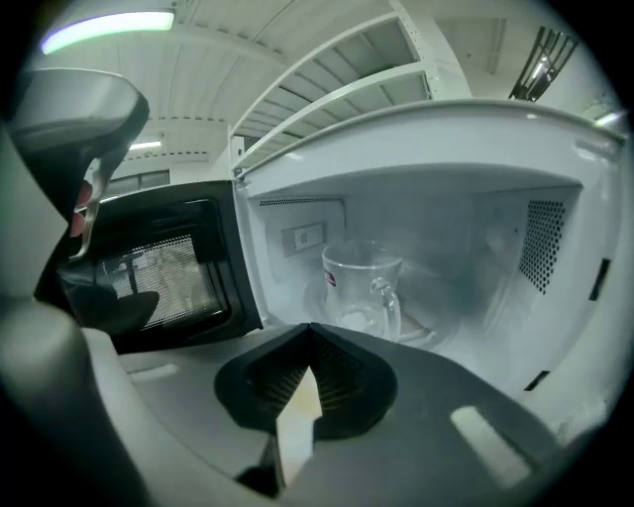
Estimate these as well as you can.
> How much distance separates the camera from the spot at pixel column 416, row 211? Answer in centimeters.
Roughly 26.9 cm.
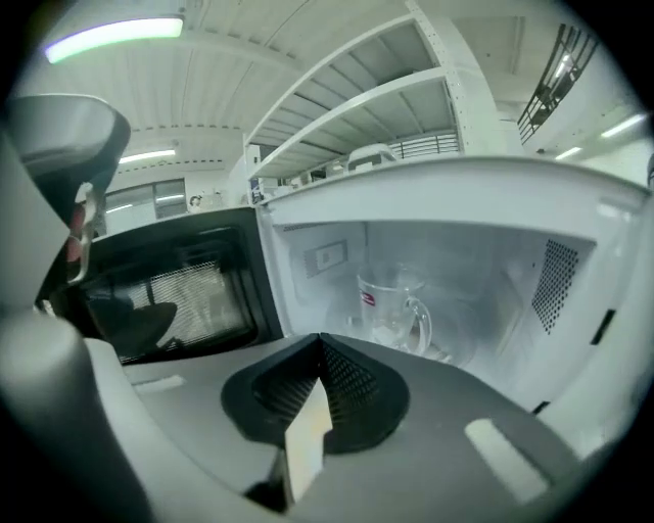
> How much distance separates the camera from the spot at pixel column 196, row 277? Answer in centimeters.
Roughly 16.5 cm.
